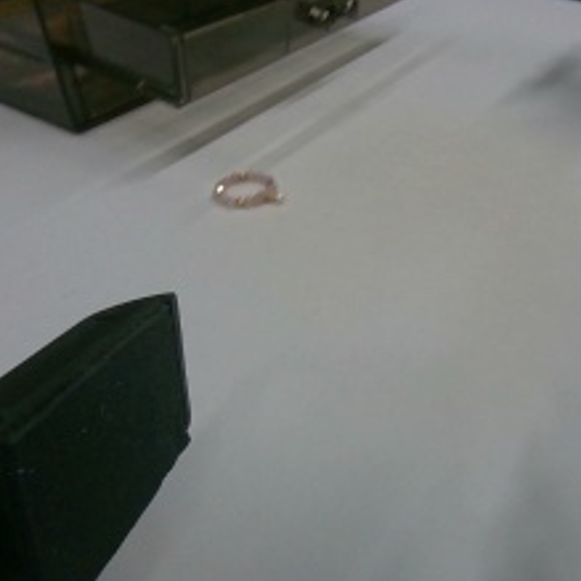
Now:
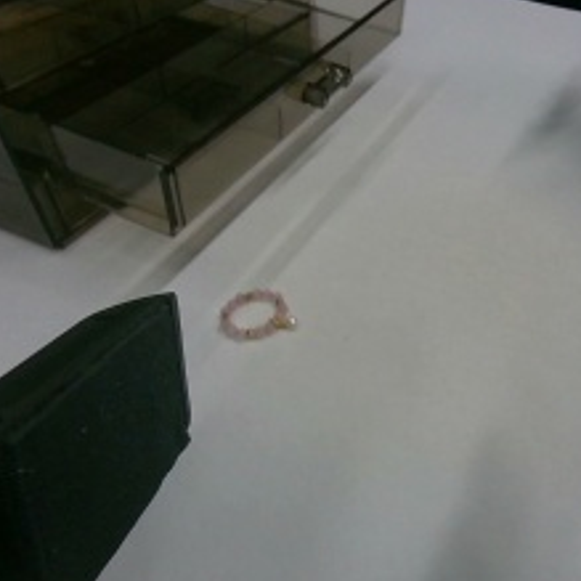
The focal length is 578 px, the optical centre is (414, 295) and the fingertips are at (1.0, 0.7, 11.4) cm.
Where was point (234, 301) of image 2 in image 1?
[228, 179]
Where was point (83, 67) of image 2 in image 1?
out of view
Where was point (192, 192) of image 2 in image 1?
[198, 69]
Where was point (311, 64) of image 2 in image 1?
out of view
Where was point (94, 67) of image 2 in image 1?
out of view
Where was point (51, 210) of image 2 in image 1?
[76, 97]
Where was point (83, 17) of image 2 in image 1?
out of view
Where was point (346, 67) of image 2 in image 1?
[354, 1]
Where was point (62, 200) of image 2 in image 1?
[88, 91]
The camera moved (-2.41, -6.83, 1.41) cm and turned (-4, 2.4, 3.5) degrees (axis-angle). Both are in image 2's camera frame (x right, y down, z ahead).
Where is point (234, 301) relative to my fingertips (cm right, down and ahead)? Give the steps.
In image 1: (228, 179)
Lens distortion: small
With the camera's turn undone = (228, 179) rotated by (4, -2.4, -3.5) degrees = (189, 147)
Shift in y = 147 − 301 = -154 px
Pixels from centre = 147 − 295 = -148 px
Depth = (focal length × move down − pixels from centre × move ahead) / shift = (578 × (-6.83) − (-148) × 1.41) / (-154) = (-3947.74 − (-208.68)) / (-154) = -3739.06 / (-154) = 24.3 cm
Right of the camera = (x − centre x) × depth / focal length = (234 − 414) × 24.3 / 578 = -7.6 cm
Down from the camera = (y − centre y) × depth / focal length = (301 − 295) × 24.3 / 578 = 0.3 cm
Offset = (right, down, depth) − fingertips = (-7.6, 0.3, 24.3) − (1.0, 0.7, 11.4) = (-8.6, -0.4, 12.9) cm
Between the fingers? no
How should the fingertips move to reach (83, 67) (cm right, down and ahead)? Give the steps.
In image 1: out of view, so can't triangulate
Depth ≈ 23.7 cm
Right of the camera = (x − centre x) × depth / focal length = (83 − 414) × 23.7 / 578 = -13.6 cm
Down from the camera = (y − centre y) × depth / focal length = (67 − 295) × 23.7 / 578 = -9.3 cm
Offset = (right, down, depth) − fingertips = (-13.6, -9.3, 23.7) − (1.0, 0.7, 11.4) = (-14.6, -10.0, 12.3) cm
Between the fingers? no
